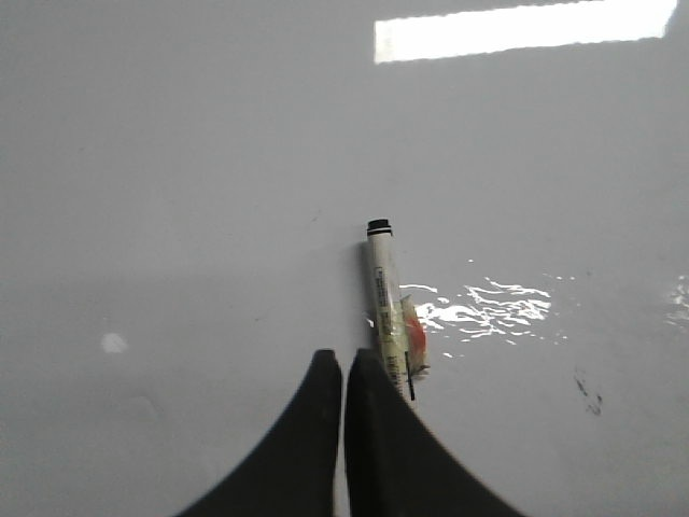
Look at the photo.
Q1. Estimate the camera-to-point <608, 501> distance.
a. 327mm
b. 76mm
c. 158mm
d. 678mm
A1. a. 327mm

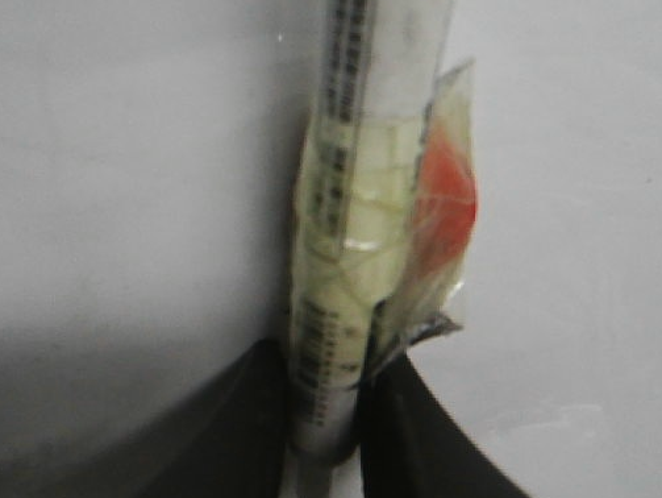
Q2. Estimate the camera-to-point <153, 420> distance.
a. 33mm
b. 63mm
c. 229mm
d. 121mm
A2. d. 121mm

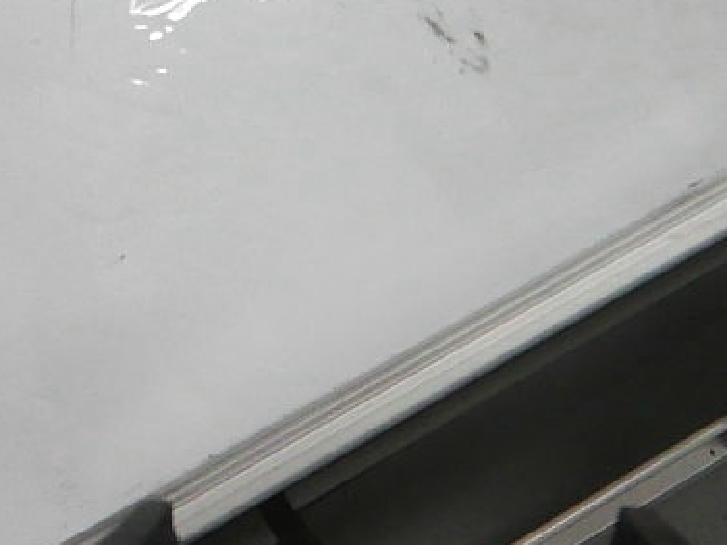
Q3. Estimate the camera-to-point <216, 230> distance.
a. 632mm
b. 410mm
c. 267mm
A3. c. 267mm

